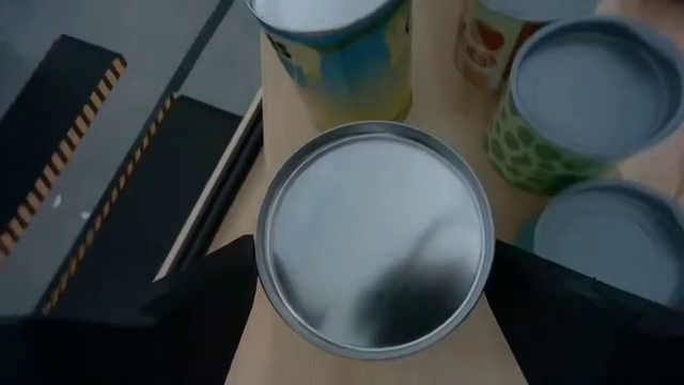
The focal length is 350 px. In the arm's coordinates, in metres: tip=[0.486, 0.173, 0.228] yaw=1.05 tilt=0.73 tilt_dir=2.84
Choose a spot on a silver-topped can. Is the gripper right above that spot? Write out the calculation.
Silver-topped can: pixel (373, 241)
Spot straight below the gripper: (376, 256)
Offset right in the picture: about 0.001 m
Offset up in the picture: about 0.000 m
Picture right, in the arm's axes = (cos(yaw), sin(yaw)) = (cos(1.05), sin(1.05)) = (0.498, 0.867)
Picture up, in the arm's axes = (-sin(yaw), cos(yaw)) = (-0.867, 0.498)
Move = offset right * picture right + offset up * picture up = 0.001 * (0.498, 0.867) + 0.000 * (-0.867, 0.498) = (0.000, 0.001) m
Goal = tip + move = (0.486, 0.173) + (0.000, 0.001) = (0.486, 0.174) m
Length of the move = sqrt(0.000^2 + 0.001^2) = 0.001 m
Lined up (within 0.02 m)? 0.001 < 0.02, so yes
